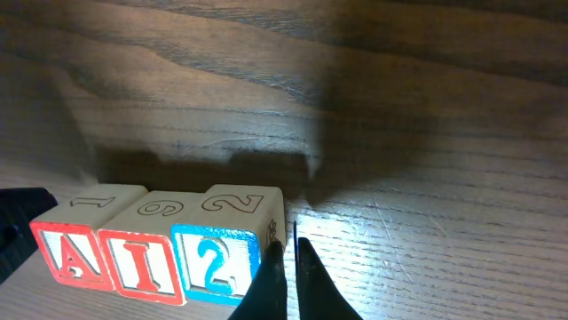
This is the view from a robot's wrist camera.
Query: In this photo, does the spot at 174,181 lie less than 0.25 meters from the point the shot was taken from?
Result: yes
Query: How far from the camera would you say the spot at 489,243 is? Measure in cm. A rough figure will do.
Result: 10
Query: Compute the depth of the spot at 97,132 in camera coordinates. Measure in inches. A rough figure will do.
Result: 5
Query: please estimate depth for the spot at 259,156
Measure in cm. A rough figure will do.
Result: 11
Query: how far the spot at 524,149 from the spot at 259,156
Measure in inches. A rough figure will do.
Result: 3
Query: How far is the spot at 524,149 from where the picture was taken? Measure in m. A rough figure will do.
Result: 0.09
